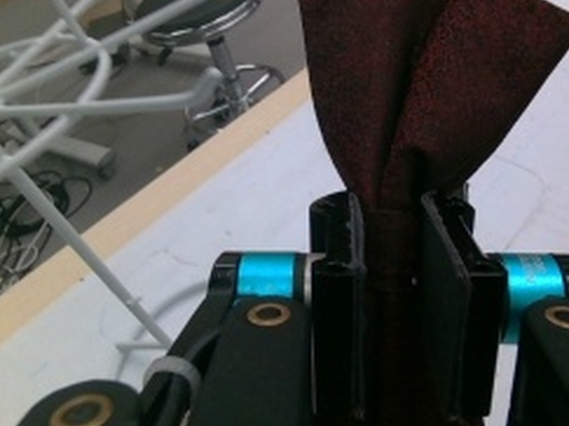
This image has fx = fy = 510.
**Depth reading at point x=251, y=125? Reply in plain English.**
The estimated depth of point x=251, y=125 from the camera is 0.519 m.

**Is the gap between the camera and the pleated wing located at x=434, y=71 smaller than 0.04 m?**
Nope.

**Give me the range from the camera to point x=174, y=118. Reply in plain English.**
The image puts point x=174, y=118 at a depth of 1.776 m.

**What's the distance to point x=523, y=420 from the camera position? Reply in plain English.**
In camera coordinates, point x=523, y=420 has a depth of 0.068 m.

